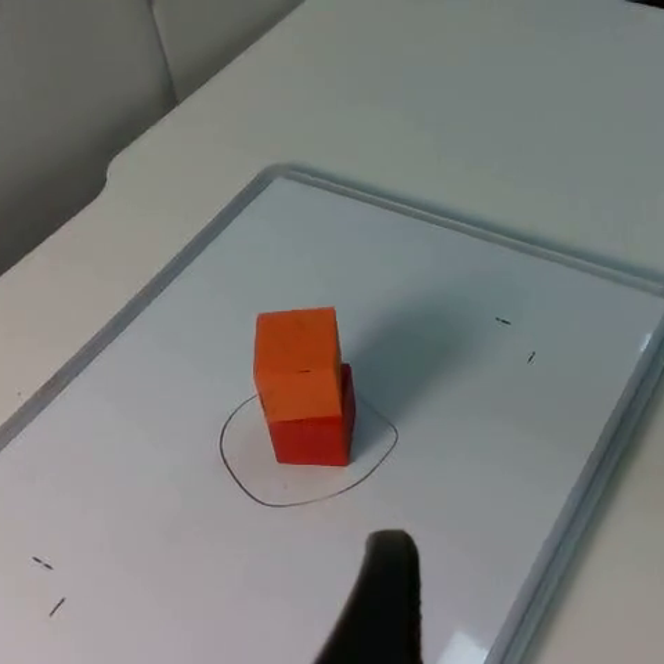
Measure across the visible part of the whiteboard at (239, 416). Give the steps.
Real size ≈ 44.3 cm
Edge pixels: (15, 416), (637, 416)
Size in pixels = 637 - 15 = 622 px
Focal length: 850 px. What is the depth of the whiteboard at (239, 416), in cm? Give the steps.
Distance = focal length × real size / size in pixels = 850 × 44.3 / 622 = 60.5 cm
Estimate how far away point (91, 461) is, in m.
0.591
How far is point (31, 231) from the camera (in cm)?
83.7
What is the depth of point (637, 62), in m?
0.864
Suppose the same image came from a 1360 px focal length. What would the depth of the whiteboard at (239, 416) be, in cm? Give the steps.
Distance = focal length × real size / size in pixels = 1360 × 44.3 / 622 = 96.9 cm
